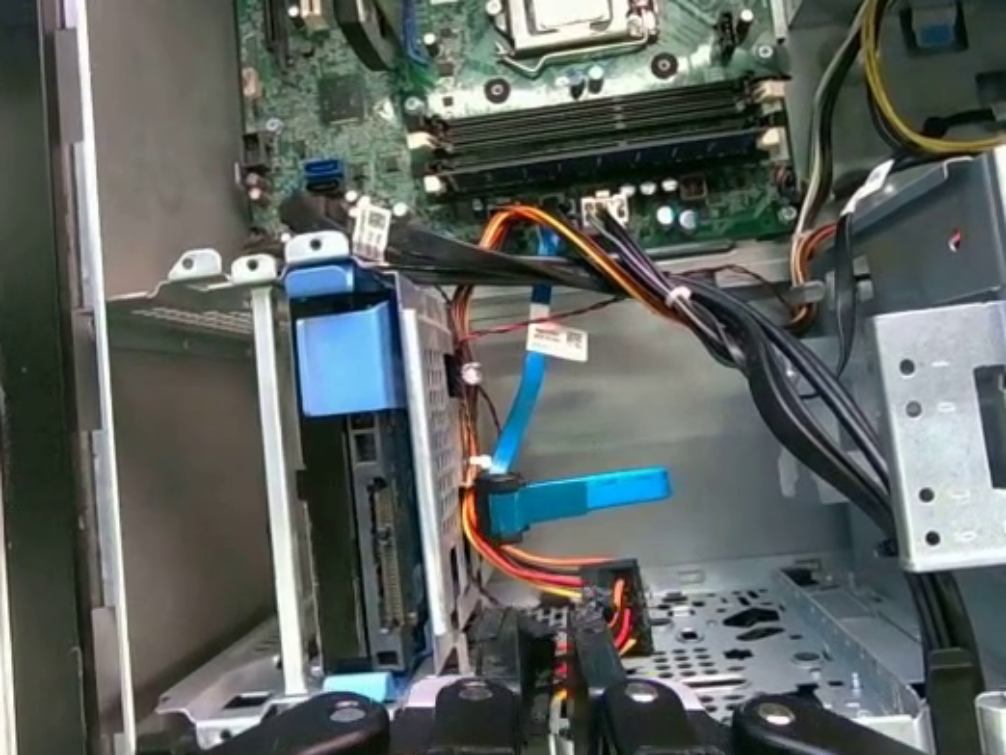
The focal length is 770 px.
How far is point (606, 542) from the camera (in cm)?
34.4
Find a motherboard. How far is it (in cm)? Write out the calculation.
Location: (469, 43)
Edge pixels: (243, 62), (785, 62)
Size in pixels = 785 − 243 = 542 px
Real size ≈ 24.6 cm
Depth = focal length × real size / size in pixels = 770 × 24.6 / 542 = 34.9 cm
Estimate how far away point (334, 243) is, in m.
0.201
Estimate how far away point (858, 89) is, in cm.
33.1
